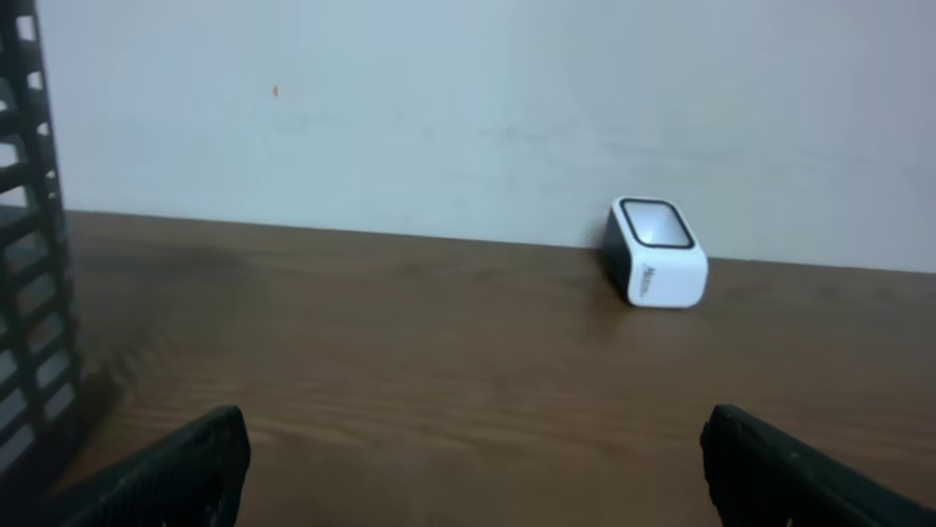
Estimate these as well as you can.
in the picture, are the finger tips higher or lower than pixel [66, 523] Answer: The finger tips are higher in the picture.
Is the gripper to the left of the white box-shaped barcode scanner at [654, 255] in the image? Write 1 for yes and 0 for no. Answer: 1
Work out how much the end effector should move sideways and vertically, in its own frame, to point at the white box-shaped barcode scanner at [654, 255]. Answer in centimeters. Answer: It's 19.0 cm right and 13.6 cm down.
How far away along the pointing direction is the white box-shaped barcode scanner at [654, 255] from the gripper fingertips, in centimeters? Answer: 37.6 cm in the pointing direction.
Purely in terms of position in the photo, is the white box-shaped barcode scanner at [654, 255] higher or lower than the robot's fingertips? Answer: In the photo, the white box-shaped barcode scanner at [654, 255] appears higher than the robot's fingertips.
